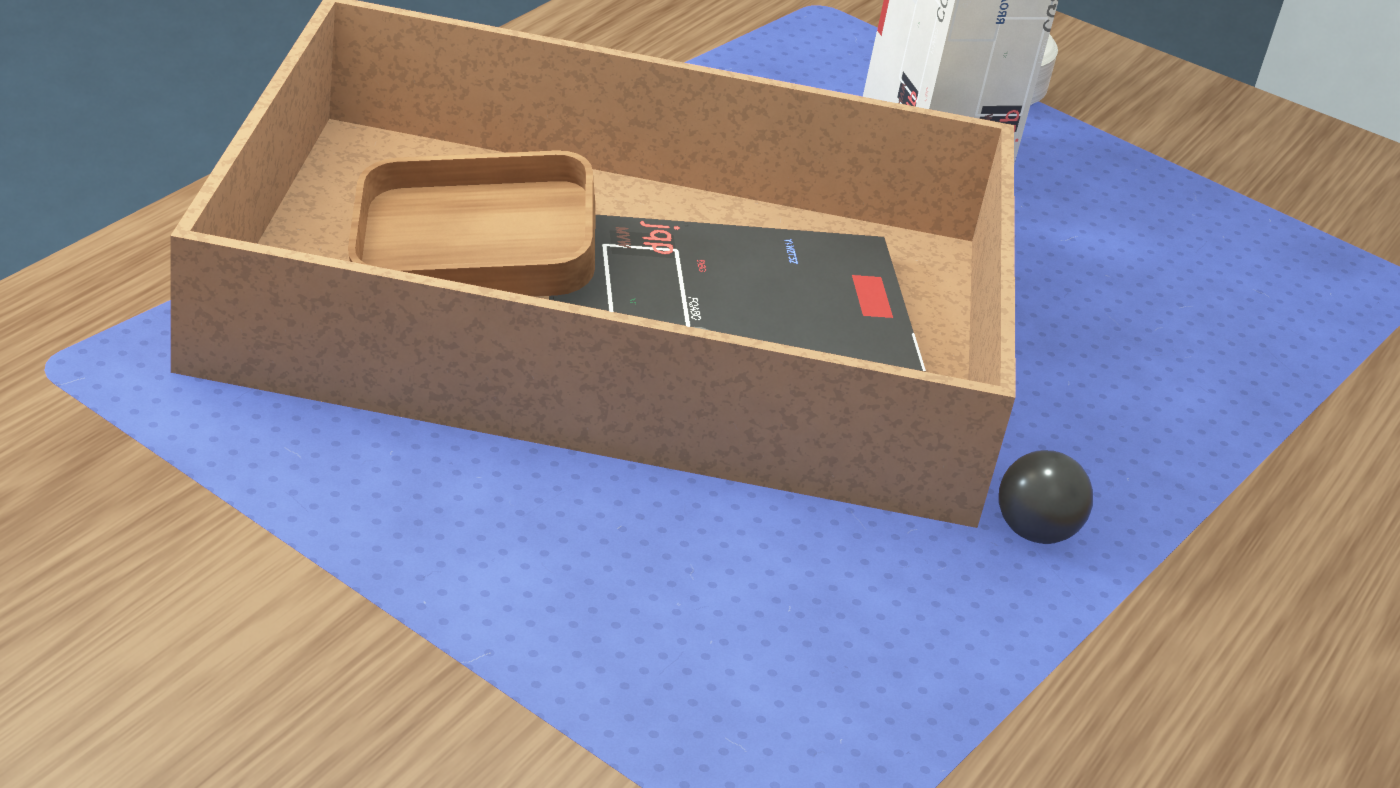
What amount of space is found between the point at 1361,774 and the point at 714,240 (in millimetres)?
428

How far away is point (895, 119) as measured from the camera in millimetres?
1131

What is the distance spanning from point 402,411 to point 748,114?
28.9cm

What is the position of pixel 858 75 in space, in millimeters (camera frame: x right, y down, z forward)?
(100, -201, 1322)

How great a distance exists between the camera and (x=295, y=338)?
949mm

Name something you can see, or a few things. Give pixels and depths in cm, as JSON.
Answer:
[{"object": "ball", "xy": [1045, 496], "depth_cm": 93.3}]

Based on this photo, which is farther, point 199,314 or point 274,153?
point 274,153

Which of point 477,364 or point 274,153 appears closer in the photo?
point 477,364

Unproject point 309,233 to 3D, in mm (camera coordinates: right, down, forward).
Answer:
(-201, -83, 1076)

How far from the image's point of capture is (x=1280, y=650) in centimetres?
92.5

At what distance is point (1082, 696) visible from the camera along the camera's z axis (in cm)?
88.1

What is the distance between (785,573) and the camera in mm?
917

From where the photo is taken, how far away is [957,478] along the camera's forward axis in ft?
3.113

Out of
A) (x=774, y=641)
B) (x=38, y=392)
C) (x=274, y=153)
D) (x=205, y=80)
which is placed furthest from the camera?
(x=205, y=80)

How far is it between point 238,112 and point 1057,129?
144.8 centimetres

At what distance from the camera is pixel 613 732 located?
32.41 inches

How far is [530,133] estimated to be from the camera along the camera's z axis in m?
1.163

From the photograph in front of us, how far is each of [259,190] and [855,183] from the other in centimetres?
32.6
